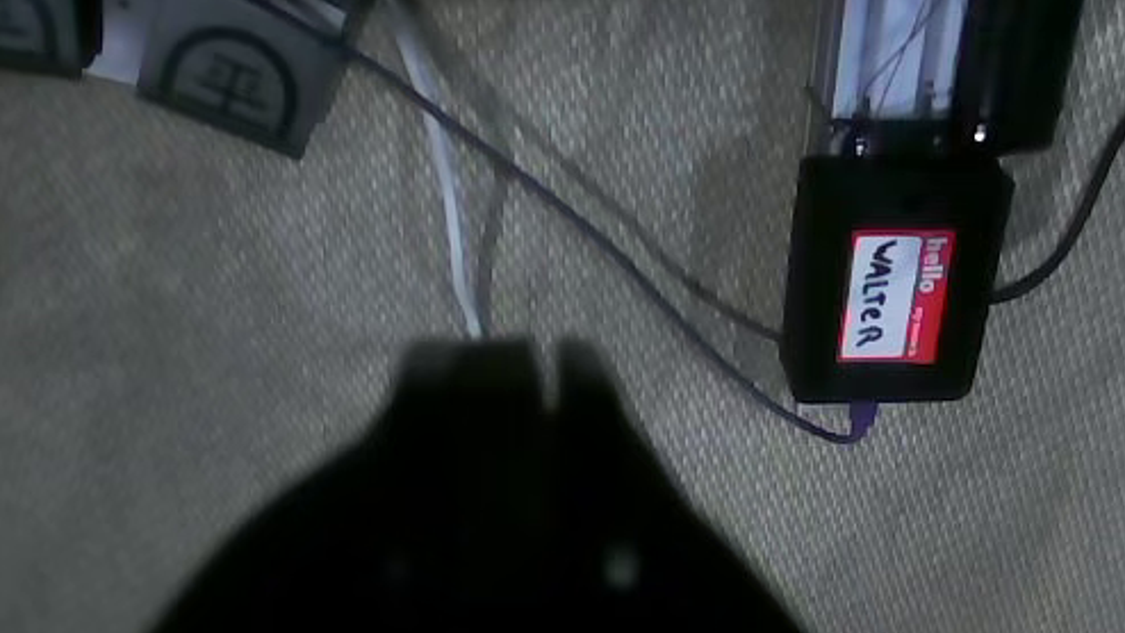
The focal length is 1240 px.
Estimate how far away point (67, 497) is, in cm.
76.3
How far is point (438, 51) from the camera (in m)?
0.62
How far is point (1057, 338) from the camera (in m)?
0.68
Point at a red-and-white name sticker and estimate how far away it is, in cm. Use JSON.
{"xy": [893, 290], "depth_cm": 62.5}
